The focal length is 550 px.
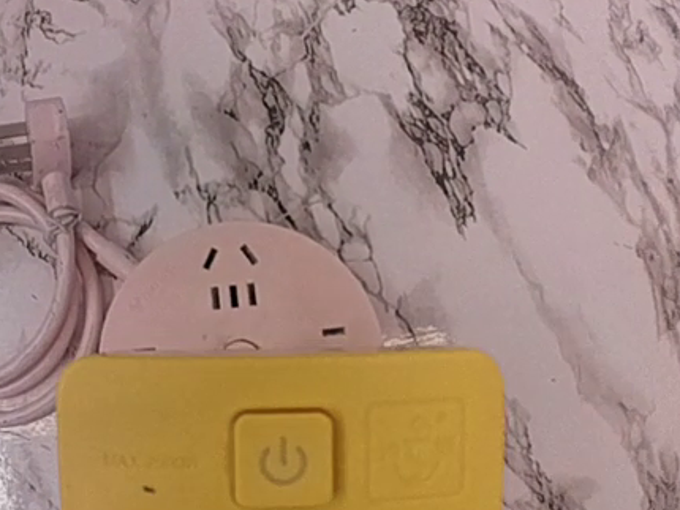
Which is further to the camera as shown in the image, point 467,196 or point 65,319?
point 467,196

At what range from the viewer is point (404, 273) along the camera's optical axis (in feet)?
0.751

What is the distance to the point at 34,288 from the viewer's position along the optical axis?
7.92 inches

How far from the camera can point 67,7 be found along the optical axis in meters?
0.233

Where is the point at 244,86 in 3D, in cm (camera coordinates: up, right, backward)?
(7.7, -4.2, -23.7)

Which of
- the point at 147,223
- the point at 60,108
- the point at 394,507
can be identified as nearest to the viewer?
the point at 394,507

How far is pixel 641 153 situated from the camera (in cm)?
26.8

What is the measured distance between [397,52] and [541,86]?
7.9 centimetres

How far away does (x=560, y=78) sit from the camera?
0.884ft

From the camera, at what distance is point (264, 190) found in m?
0.227

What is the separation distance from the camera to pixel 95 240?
197 millimetres

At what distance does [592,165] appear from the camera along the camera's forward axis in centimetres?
26.0

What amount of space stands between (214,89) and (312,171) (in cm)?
5.9

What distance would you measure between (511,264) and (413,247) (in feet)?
0.154

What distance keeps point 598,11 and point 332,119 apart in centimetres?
19.2

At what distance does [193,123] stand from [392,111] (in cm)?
9.1

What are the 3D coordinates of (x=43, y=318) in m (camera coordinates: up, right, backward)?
(-0.026, -0.120, -0.199)

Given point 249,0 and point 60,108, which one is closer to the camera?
point 60,108

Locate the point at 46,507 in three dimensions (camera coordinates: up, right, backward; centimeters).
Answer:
(-10.4, -11.5, -18.2)

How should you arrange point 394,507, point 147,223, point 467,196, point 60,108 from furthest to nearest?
point 467,196 → point 147,223 → point 60,108 → point 394,507

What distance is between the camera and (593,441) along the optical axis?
0.227 meters
